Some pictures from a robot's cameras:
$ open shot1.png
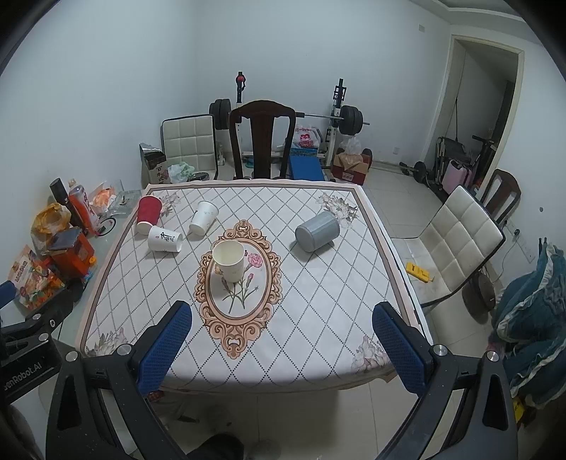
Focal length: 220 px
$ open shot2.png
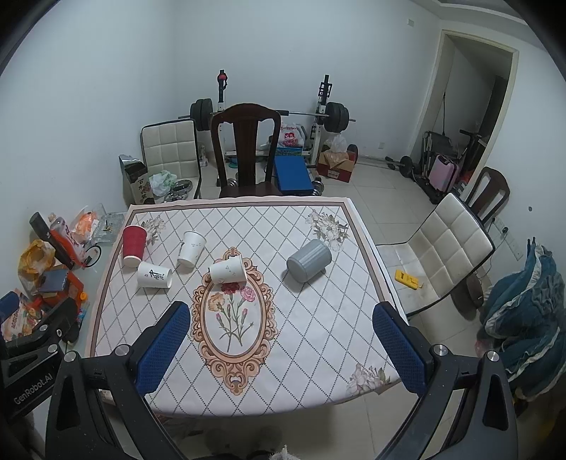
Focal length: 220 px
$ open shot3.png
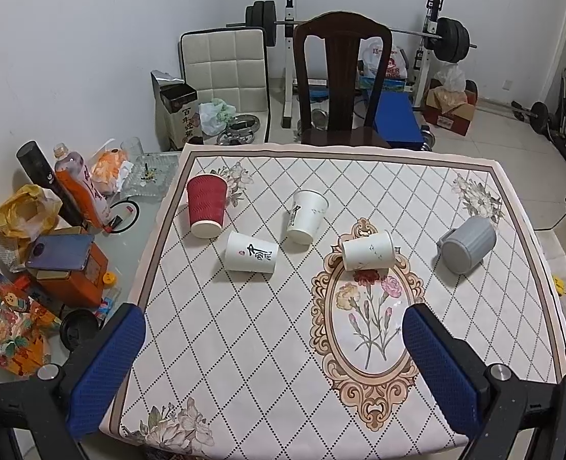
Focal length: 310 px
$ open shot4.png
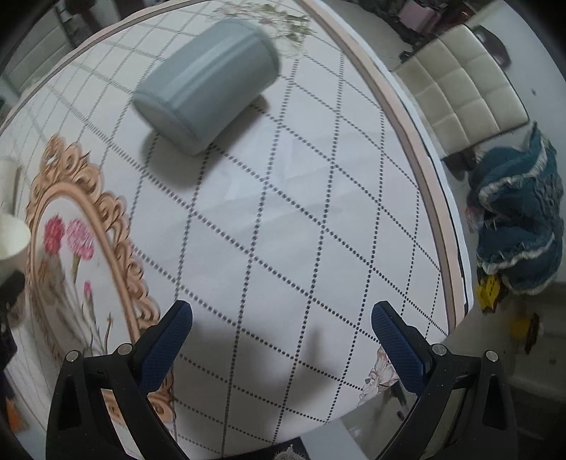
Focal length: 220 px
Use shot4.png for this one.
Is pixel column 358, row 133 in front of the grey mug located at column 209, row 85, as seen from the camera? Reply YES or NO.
NO.
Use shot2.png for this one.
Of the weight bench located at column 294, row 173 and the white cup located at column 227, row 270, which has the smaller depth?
Pretty sure it's the white cup.
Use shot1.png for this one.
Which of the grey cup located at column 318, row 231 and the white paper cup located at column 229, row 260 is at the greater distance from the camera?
I think the grey cup.
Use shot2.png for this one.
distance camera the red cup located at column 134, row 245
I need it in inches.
Its depth is about 21.2 in.
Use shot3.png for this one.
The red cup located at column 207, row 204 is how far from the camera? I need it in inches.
Maybe 23.1 in.
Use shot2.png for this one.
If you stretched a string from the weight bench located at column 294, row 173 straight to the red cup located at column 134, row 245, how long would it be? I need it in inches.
Roughly 59.5 in in a straight line.
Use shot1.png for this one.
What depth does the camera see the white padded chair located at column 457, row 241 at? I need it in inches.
About 32.2 in from the camera.
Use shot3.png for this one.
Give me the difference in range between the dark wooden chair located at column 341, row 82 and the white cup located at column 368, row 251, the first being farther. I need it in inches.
I'd say 26.6 in.
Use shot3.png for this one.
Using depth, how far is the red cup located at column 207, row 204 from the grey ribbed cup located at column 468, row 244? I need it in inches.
Roughly 19.5 in.
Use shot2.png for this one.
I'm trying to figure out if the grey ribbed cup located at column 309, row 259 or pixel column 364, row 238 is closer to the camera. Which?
That would be the grey ribbed cup located at column 309, row 259.
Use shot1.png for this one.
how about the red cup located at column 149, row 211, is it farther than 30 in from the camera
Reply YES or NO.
NO.
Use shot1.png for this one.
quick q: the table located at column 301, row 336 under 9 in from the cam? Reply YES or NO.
NO.
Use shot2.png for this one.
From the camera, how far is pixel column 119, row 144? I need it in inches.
Roughly 34.9 in from the viewpoint.
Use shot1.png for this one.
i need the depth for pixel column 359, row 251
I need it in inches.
Roughly 24.0 in from the viewpoint.
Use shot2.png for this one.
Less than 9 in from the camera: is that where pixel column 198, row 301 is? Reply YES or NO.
NO.
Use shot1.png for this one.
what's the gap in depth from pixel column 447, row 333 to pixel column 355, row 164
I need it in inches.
Pixel column 355, row 164 is farther by 40.4 in.
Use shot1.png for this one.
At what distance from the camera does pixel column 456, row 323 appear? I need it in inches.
I'd estimate 43.3 in.
